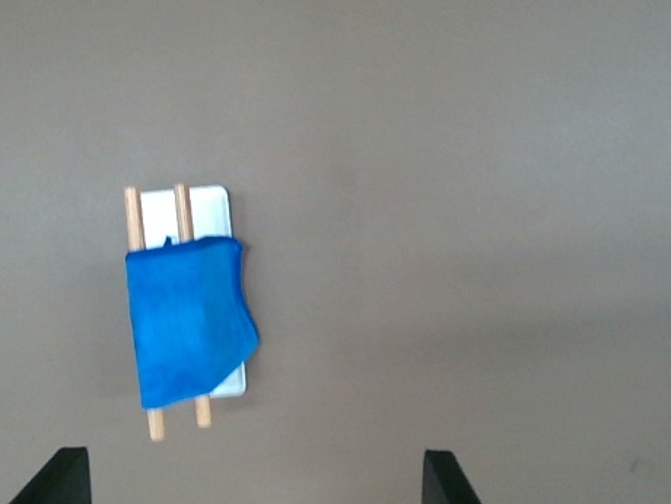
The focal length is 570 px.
Q1. Work out how far the towel located at (187, 319) is from the camera's viewpoint. Answer in inches.
A1. 21.1

Q2. What is the depth value of the spot at (461, 326) in inches?
A2. 26.1

Q3. i need the depth for the spot at (413, 126)
Answer in inches.
A3. 25.7

Q4. Is the spot at (12, 482) less than 10in away from where the picture was taken? Reply YES or NO.
A4. NO

Q5. For the spot at (188, 241) and the spot at (254, 76), whose distance to the camera is larger?
A5. spot at (254, 76)

Q6. Estimate how far from the lens the spot at (467, 6) is. Answer in inches.
A6. 25.6

Q7. distance camera the spot at (88, 19)
Answer in inches.
A7. 24.9

